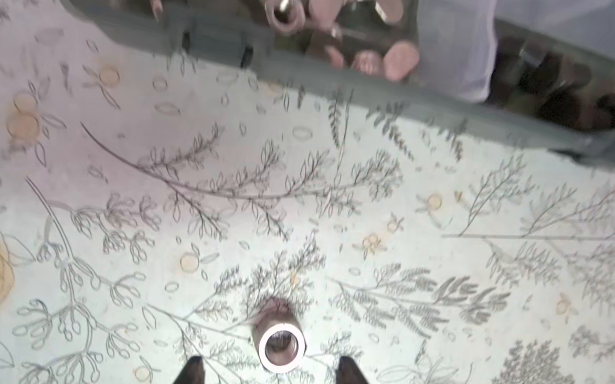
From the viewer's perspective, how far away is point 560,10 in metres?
0.184

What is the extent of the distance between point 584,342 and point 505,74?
0.554 feet

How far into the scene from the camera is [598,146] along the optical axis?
0.560ft

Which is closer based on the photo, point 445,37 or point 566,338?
point 445,37

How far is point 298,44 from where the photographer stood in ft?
0.549

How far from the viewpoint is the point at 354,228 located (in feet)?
0.632

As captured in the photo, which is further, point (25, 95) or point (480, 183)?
point (480, 183)

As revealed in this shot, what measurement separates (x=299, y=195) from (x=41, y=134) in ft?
0.404

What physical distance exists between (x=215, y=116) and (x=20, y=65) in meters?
0.087

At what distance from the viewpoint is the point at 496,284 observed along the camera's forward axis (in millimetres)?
221

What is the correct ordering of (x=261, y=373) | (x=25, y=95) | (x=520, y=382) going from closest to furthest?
(x=25, y=95) < (x=261, y=373) < (x=520, y=382)

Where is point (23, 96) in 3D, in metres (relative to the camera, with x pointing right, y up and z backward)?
(-0.127, 0.040, -0.142)

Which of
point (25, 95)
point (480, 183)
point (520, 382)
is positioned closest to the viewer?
point (25, 95)

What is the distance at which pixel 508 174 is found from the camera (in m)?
0.217

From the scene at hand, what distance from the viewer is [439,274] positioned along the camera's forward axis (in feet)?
0.689

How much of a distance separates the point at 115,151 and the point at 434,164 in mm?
166

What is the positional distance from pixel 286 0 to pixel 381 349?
17.6 cm

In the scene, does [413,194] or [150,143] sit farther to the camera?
[413,194]

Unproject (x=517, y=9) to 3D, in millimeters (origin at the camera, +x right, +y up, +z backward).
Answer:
(106, 88, -189)

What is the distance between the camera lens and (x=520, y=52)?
0.602ft

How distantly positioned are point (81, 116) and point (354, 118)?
0.133 metres

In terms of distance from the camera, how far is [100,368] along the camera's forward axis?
163 millimetres

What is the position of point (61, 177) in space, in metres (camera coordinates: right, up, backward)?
(-0.113, 0.006, -0.150)
